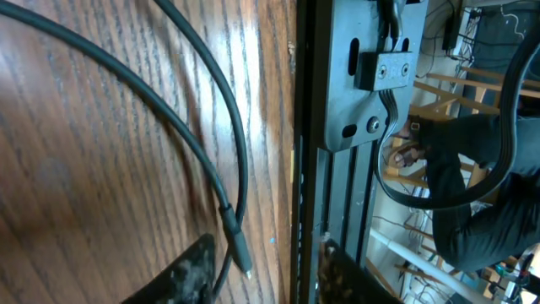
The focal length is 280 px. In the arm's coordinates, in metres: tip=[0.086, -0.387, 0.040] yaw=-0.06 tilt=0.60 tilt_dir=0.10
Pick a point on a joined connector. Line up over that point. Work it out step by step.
Joined connector: at (234, 236)
Spot straight below the gripper: (220, 199)
Gap right in the picture ≈ 0.004 m
Gap up in the picture ≈ -0.019 m
Picture right, in the arm's axes = (cos(yaw), sin(yaw)) = (cos(-0.06), sin(-0.06)) = (0.998, -0.060)
Picture up, in the arm's axes = (-sin(yaw), cos(yaw)) = (0.060, 0.998)
Move = gap right × picture right + gap up × picture up = 0.004 × (0.998, -0.060) + (-0.019) × (0.060, 0.998) = (0.003, -0.019) m
New position = tip + move = (0.086, -0.387) + (0.003, -0.019) = (0.089, -0.406) m
Distance to move = √(0.003² + (-0.019)²) = 0.019 m
Lined up before moving (within 0.02 m)? 0.019 < 0.02, so yes
